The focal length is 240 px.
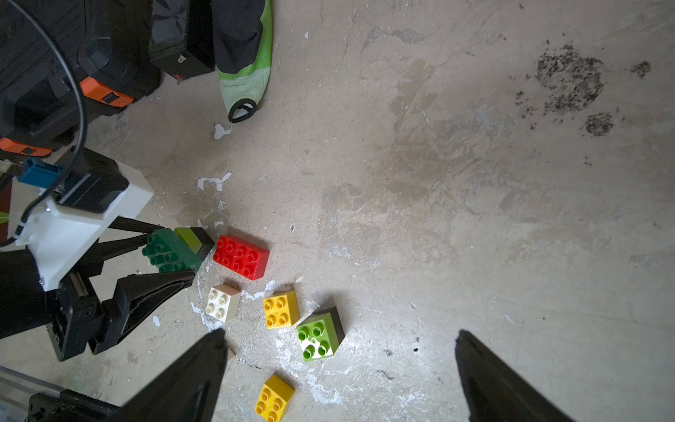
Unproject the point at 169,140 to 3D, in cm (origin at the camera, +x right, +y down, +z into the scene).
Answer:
(-25.2, -9.8, 36.1)

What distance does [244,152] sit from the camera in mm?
315

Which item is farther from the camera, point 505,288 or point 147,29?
point 147,29

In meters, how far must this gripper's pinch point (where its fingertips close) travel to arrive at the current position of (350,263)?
0.167

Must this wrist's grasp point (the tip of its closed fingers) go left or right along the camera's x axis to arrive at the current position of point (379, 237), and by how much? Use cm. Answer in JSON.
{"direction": "right", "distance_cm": 4.6}

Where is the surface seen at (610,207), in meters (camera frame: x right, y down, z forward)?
(0.226, -0.002, 0.195)

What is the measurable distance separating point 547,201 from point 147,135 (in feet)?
1.719

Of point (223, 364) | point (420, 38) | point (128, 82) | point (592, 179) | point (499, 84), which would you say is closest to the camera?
point (223, 364)

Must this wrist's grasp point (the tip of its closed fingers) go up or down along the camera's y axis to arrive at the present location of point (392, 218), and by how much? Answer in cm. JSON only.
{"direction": "up", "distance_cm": 4.2}

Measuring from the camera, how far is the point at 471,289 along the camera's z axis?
0.222m

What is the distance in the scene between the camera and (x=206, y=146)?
337 mm

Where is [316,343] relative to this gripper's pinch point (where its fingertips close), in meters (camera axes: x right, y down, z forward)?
(-0.019, 0.068, 0.132)

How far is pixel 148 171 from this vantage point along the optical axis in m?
0.372

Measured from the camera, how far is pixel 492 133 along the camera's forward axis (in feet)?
0.739

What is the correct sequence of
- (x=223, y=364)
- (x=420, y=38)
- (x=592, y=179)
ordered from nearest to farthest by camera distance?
(x=223, y=364) < (x=592, y=179) < (x=420, y=38)

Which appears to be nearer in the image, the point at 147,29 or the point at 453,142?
the point at 453,142

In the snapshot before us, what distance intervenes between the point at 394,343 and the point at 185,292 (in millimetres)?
287

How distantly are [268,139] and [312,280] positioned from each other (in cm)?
17.4

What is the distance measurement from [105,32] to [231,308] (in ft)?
1.215

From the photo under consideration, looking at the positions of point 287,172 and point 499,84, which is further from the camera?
point 287,172

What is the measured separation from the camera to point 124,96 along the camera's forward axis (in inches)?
14.29

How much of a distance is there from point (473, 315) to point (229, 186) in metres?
0.312

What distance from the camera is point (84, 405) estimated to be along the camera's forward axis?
0.380 m

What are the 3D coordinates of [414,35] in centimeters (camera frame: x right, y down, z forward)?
(8.5, -17.4, 25.4)

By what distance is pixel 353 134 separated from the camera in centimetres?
26.9

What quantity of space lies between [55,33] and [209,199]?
317 millimetres

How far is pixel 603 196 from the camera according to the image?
0.197 metres
